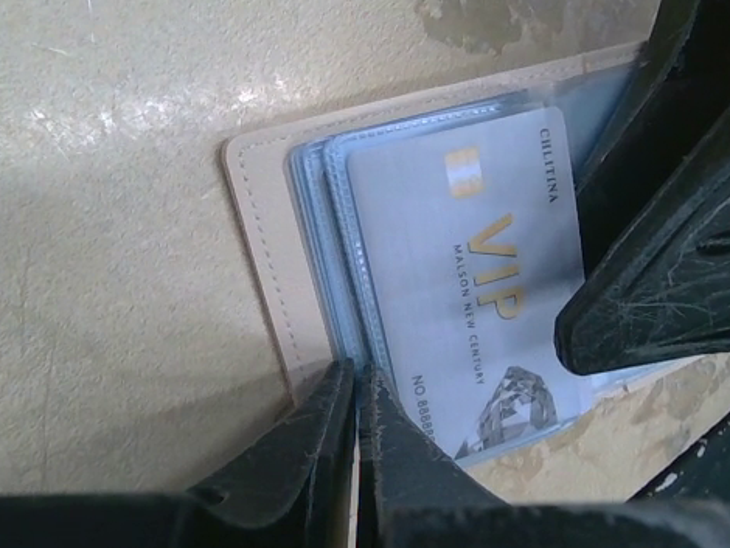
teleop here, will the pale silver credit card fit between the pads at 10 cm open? Yes.
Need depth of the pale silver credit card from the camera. 14.4 cm.
